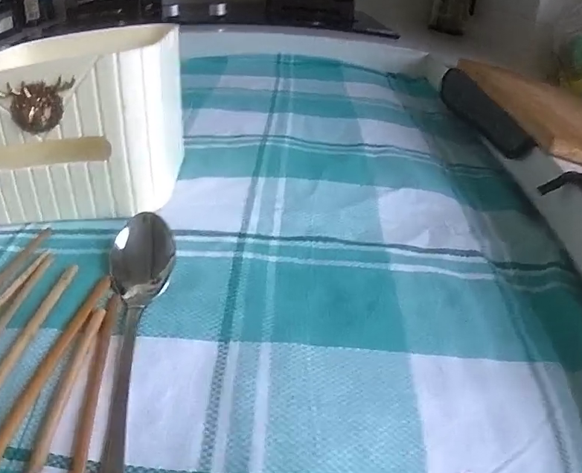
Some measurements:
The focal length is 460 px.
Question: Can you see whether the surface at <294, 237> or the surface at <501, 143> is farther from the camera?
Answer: The surface at <501, 143>.

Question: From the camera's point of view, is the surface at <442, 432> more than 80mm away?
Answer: Yes.

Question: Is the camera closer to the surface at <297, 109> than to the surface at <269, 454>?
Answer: No.

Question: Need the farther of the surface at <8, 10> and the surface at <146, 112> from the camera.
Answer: The surface at <8, 10>.

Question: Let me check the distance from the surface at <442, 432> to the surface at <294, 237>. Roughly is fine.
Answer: 162mm.

